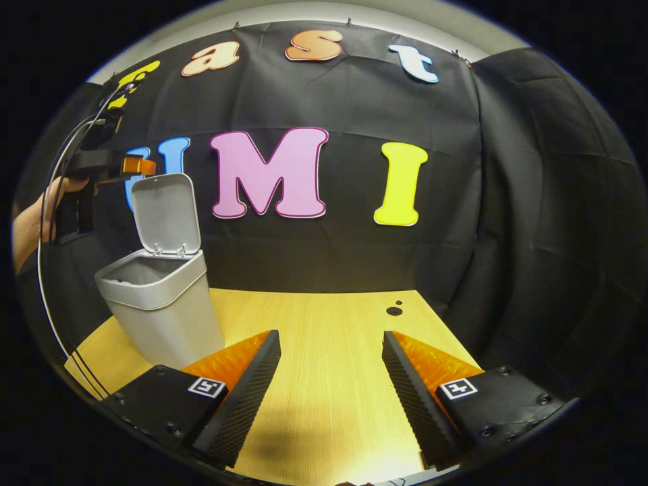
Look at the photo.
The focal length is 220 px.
sensor-to-point (453,186) distance (mm) = 648
further back: point (158,241) or point (252,248) = point (252,248)
camera-to-point (154,275) distance (mm) = 408
